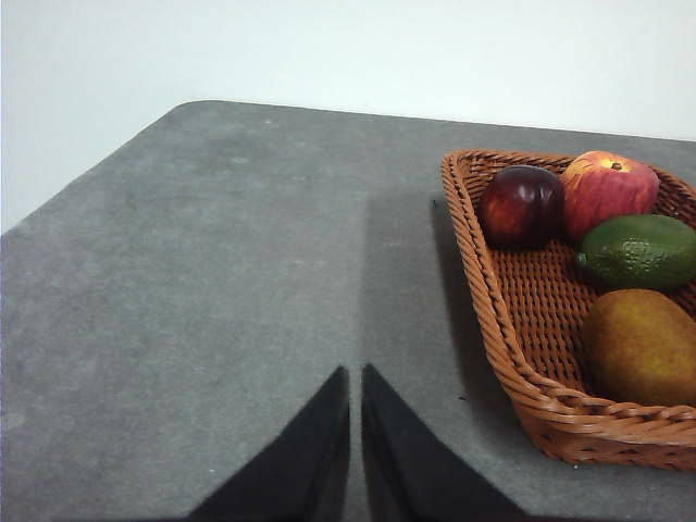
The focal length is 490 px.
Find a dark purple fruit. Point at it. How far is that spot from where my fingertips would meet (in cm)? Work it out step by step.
Where the fingertips would meet: at (360, 380), depth ≈ 12.3 cm
Dark purple fruit: at (522, 206), depth ≈ 35.4 cm
Forward = object depth − fingertip depth = 35.4 − 12.3 = 23.1 cm
Right of the fingertips ≈ 11.8 cm
Down from the fingertips ≈ -6.9 cm
Straight-line distance = √(forward² + right² + down²) = √(23.1² + 11.8² + (-6.9)²) = 26.8 cm
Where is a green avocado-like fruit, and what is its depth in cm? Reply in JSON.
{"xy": [641, 250], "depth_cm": 31.5}
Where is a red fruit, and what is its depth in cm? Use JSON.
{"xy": [609, 193], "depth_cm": 35.2}
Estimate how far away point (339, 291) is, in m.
0.338
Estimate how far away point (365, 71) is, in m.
0.669
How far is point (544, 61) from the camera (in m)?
0.655
